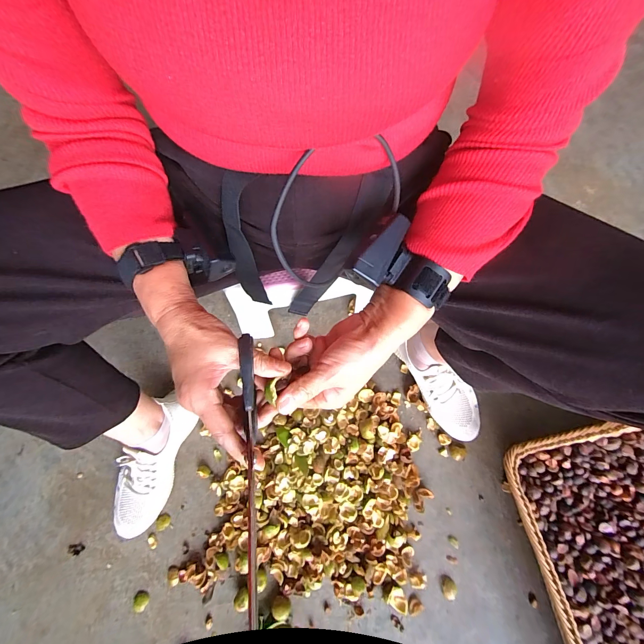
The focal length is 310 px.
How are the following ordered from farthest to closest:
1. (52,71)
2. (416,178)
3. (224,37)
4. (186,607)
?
1. (186,607)
2. (416,178)
3. (52,71)
4. (224,37)

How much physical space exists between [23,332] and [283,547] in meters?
0.487

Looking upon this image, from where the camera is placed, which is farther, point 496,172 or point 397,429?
point 397,429

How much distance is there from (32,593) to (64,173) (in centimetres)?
68.9

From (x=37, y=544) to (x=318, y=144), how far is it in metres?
0.782

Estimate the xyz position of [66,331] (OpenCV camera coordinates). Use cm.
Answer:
(-25.3, 1.0, 31.0)

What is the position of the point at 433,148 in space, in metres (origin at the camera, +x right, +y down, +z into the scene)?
(0.120, -0.187, 0.339)

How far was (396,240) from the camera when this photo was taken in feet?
0.915

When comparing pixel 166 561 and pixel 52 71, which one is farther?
pixel 166 561

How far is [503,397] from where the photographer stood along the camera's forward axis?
62.3 centimetres

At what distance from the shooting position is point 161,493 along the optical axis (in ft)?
1.838

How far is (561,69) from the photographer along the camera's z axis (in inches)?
8.04

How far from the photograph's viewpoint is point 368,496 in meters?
0.550

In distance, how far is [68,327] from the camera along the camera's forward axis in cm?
30.8

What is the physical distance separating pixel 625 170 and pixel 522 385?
0.845 meters

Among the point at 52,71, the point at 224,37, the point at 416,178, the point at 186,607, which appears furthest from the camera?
the point at 186,607

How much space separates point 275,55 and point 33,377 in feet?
1.205

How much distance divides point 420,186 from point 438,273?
0.129 metres

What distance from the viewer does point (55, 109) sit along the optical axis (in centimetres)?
24.7

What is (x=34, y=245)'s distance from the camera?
0.281 m

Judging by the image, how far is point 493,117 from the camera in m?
0.250

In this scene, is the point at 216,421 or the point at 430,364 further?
the point at 430,364

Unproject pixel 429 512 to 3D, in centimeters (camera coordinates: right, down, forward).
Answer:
(19.1, 34.0, 56.0)
